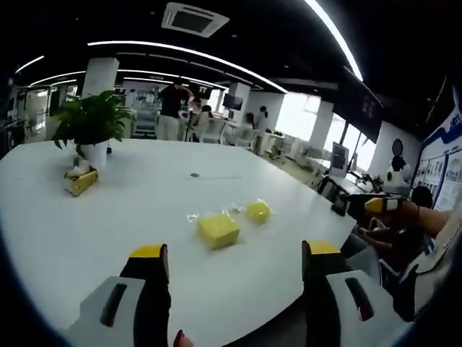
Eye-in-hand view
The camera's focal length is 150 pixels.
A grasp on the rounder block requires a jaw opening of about nine centimetres.
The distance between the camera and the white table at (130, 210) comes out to thirty-five centimetres.
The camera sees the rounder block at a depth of forty-eight centimetres.
